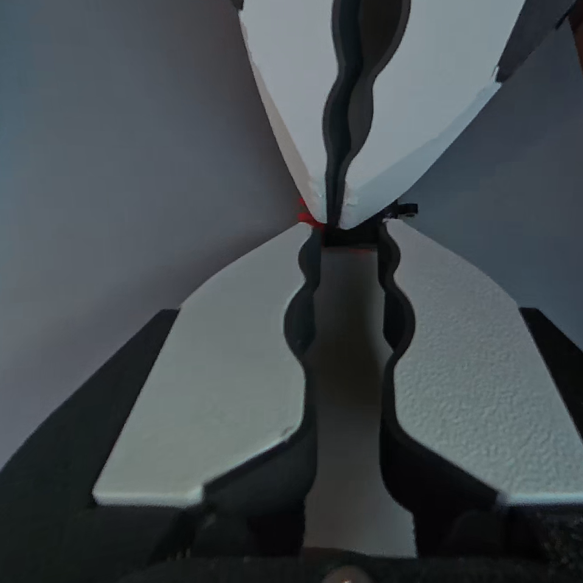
Q1. In terms of depth, which comes first from the camera: the spot at (247, 479) or the spot at (229, 44)?
A1. The spot at (247, 479).

Q2. I'd like the distance from the camera to the spot at (325, 201).
A2. 5.1 inches.

Q3. How far off is the spot at (524, 186) from whoever took this picture?
A3. 6.2 inches.

Q4. camera to the spot at (525, 236) distance pls
A4. 6.1 inches.

